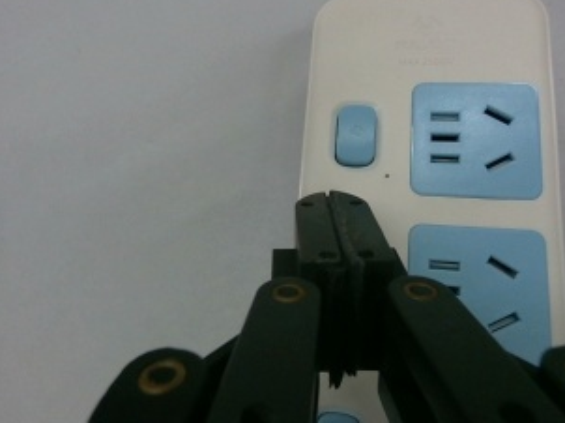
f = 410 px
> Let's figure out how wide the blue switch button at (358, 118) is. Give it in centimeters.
1.1cm
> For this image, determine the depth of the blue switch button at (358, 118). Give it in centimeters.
11.8cm
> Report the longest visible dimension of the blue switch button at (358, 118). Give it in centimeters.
1.9cm
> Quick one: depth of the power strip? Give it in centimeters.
11.5cm
